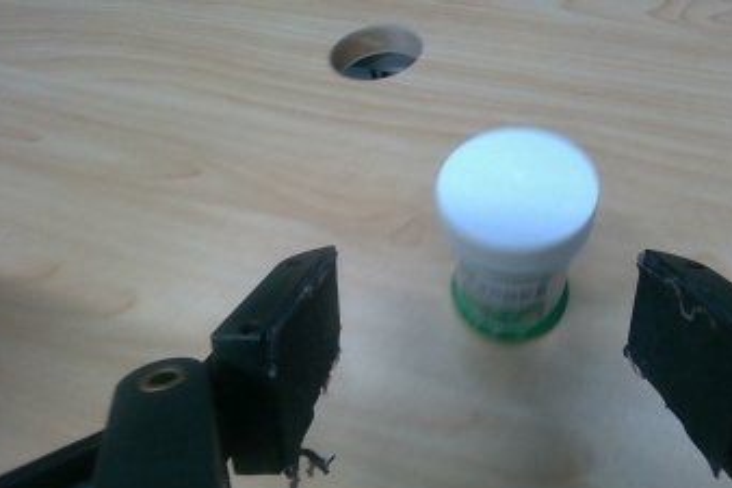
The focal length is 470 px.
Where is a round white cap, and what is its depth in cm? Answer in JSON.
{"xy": [518, 183], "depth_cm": 11.7}
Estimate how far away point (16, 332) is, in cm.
17.0
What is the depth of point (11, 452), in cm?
14.6
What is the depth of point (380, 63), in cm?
25.3
